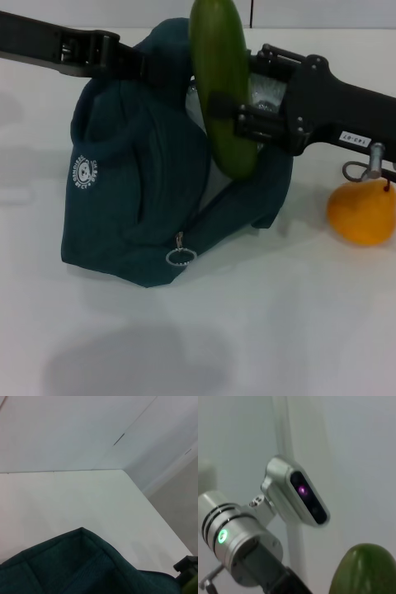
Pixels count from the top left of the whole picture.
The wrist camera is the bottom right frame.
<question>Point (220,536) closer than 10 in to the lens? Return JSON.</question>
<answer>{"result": false}</answer>
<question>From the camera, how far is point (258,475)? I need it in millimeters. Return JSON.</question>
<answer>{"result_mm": 1245}</answer>
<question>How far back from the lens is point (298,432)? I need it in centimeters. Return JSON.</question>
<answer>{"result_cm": 109.6}</answer>
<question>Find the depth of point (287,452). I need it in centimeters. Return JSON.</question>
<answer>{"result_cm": 121.2}</answer>
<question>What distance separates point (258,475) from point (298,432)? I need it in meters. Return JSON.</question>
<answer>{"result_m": 0.241}</answer>
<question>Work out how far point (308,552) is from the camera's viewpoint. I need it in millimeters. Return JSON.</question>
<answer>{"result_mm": 1077}</answer>
